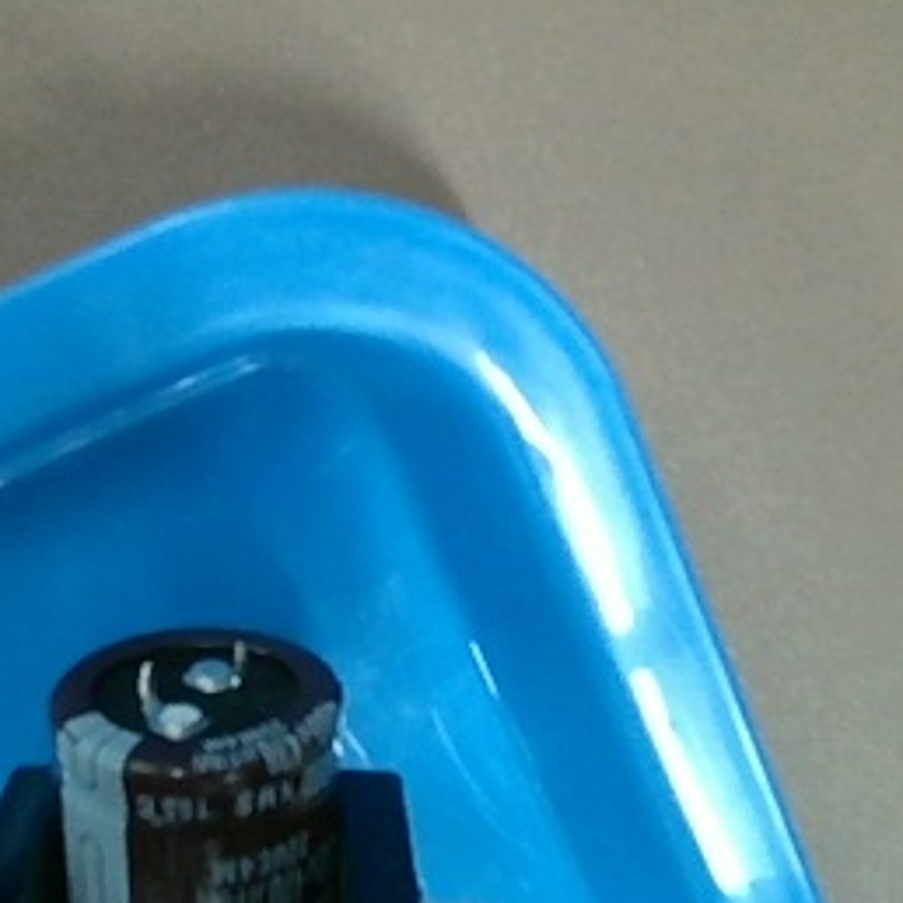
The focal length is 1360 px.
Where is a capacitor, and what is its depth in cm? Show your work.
Position in the image: (194, 733)
Edge pixels: (71, 890), (334, 890)
Apparent span = 334 - 71 = 263 px
True span ≈ 2.7 cm
Depth = focal length * true span / apparent span = 1360 * 2.7 / 263 = 14.0 cm
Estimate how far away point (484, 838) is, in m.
0.180
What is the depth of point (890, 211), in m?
0.168
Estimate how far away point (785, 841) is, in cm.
15.5
